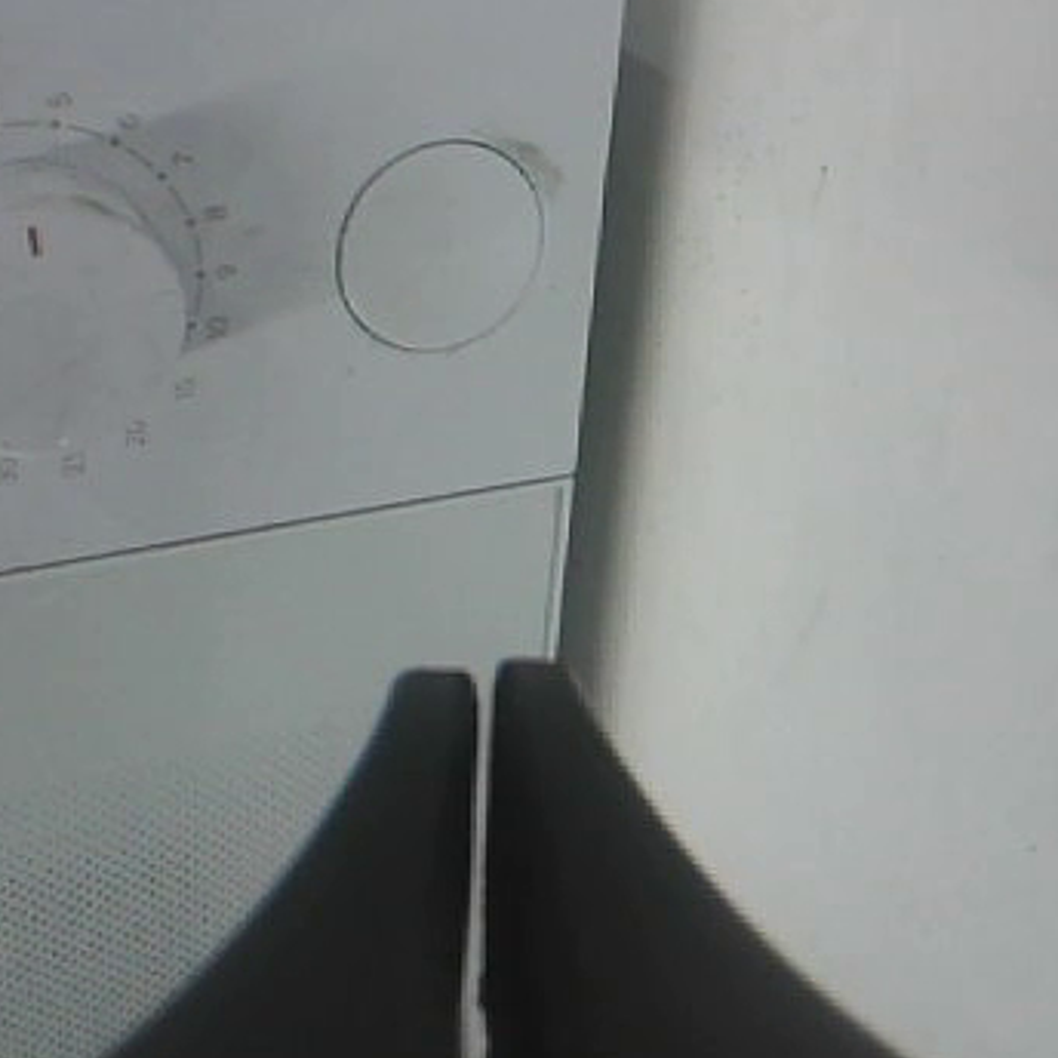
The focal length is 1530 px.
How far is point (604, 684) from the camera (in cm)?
30.7
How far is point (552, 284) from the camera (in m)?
0.253
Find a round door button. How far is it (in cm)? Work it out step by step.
Location: (444, 250)
Endpoints: (441, 143), (441, 349)
Span in the image = 349 - 143 = 206 px
Actual span ~ 3.4 cm
Depth = focal length * actual span / span in the image = 1530 * 3.4 / 206 = 25.3 cm
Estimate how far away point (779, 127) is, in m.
0.234
